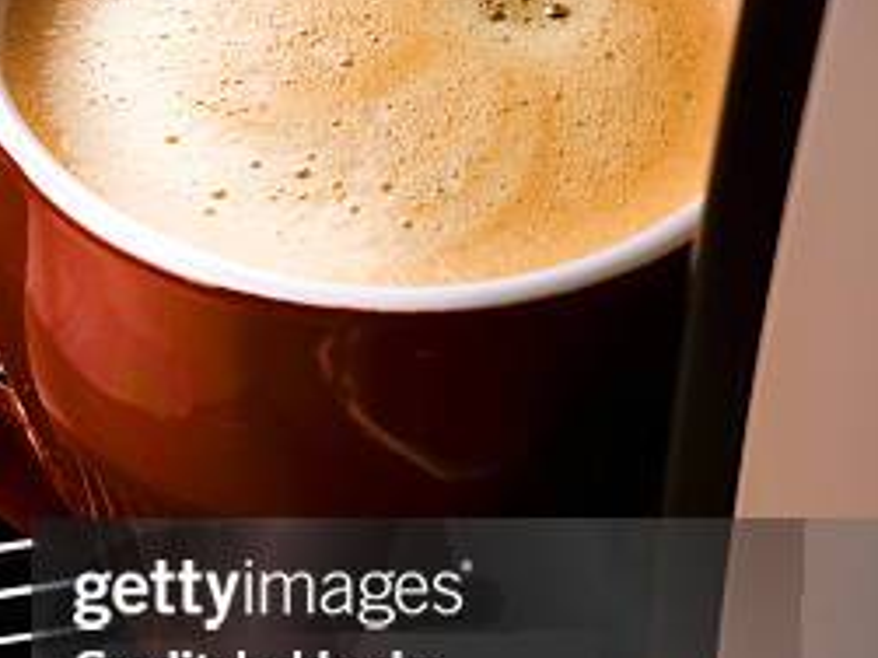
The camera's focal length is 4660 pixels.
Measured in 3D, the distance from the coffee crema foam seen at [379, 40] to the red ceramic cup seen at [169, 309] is 4 cm.
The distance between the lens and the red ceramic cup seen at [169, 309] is 38 cm.
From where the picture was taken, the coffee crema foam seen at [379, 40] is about 40 cm away.
